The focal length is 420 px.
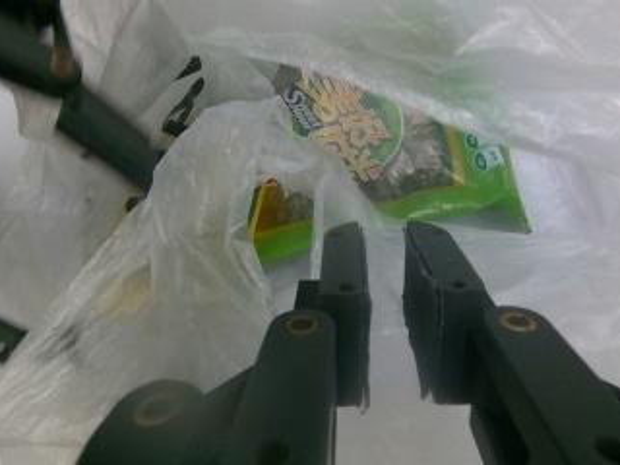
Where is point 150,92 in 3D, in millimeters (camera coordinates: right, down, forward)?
(-71, -63, 194)

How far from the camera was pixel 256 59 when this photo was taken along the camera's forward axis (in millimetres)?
196

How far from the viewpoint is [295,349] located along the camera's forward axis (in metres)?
0.064

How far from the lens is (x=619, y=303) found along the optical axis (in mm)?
151

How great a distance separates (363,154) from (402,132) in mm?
19

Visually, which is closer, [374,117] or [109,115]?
[109,115]

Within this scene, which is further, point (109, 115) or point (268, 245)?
point (268, 245)

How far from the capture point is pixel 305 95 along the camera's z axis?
7.43 inches

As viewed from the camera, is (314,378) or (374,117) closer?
(314,378)

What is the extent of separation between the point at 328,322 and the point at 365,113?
133 mm

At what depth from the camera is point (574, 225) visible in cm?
16.6

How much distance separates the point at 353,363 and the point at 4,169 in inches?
9.44

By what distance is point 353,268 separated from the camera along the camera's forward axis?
83 mm

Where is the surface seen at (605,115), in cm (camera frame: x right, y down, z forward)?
(13.2, -5.2, 17.6)

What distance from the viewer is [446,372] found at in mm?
72

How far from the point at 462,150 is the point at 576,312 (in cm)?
7.7

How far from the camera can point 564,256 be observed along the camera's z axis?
162 mm
